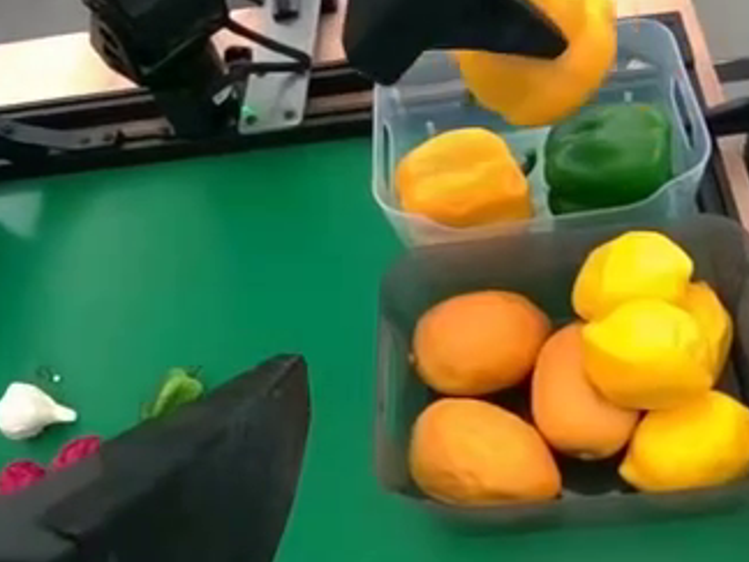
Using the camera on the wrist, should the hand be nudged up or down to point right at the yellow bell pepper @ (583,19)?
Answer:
Up
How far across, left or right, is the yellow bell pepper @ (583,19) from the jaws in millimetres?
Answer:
34 millimeters to the right
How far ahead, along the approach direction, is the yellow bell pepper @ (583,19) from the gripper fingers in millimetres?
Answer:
269 millimeters
